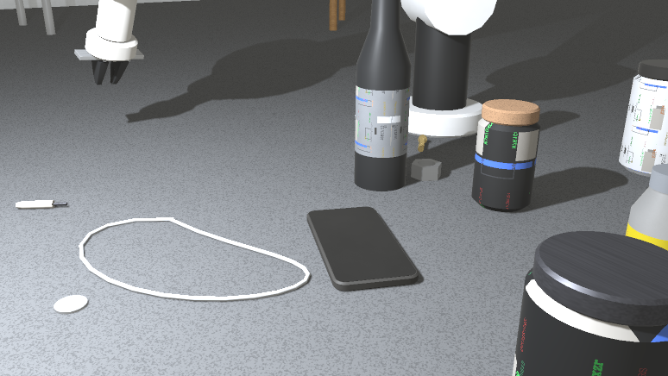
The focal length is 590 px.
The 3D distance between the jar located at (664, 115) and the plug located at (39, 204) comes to 697 mm.
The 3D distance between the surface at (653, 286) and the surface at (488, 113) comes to 323 mm.
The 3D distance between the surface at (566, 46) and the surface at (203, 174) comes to 1416 mm.
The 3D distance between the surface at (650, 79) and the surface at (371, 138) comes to 335 mm.
